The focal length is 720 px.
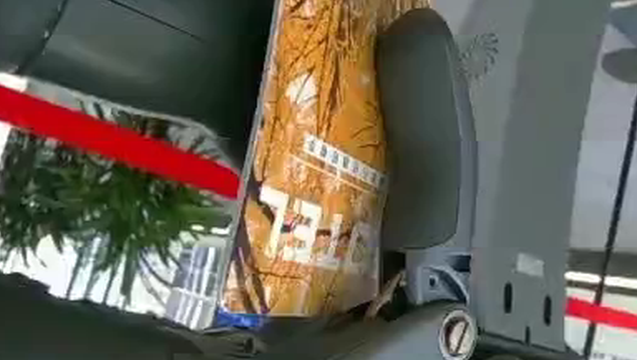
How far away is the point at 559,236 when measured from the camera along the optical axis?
1182 mm

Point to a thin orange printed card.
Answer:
(334, 63)

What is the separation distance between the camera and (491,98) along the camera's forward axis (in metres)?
1.188

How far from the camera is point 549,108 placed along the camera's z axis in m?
1.193

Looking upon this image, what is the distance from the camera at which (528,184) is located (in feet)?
3.780

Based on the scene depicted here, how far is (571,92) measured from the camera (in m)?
1.227
